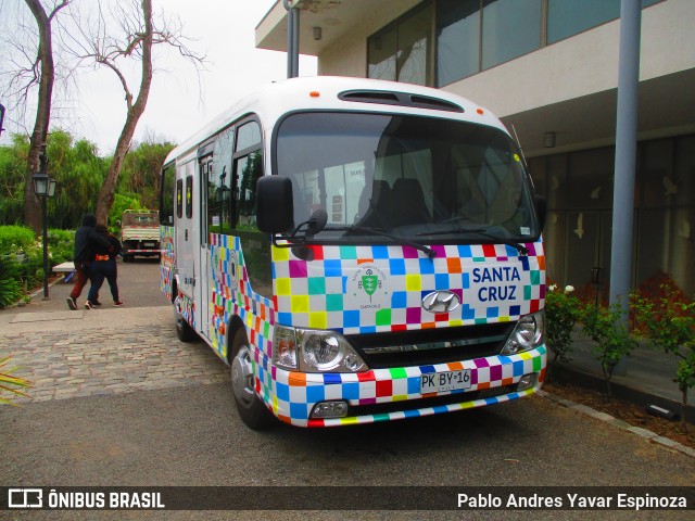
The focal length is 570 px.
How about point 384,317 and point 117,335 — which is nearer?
point 384,317

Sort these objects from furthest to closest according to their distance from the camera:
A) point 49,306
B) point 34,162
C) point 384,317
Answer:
point 34,162 > point 49,306 > point 384,317

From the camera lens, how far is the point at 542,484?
3730mm

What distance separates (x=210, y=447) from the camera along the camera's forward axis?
4.37 metres

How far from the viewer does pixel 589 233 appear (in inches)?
394

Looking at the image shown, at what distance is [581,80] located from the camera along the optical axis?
22.7 ft

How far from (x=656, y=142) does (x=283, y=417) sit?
772 centimetres

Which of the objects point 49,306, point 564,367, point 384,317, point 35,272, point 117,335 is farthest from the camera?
point 35,272

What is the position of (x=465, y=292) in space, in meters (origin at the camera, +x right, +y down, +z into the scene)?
(0.85, 0.23, 4.06)

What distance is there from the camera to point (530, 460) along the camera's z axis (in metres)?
4.11

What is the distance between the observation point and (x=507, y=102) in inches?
320

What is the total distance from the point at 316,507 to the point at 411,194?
2219mm

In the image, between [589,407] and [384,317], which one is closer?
[384,317]

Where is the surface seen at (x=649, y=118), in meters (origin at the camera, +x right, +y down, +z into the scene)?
(4.20, -1.97, 7.84)

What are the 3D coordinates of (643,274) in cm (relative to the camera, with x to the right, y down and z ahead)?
(473, 22, 902)

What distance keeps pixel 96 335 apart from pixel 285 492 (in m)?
6.21

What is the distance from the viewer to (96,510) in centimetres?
345

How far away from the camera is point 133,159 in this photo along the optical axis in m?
45.6

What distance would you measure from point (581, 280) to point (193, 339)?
270 inches

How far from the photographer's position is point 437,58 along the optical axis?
10594 mm

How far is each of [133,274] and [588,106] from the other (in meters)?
16.8

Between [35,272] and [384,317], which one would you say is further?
[35,272]

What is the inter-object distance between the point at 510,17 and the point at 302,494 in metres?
7.70
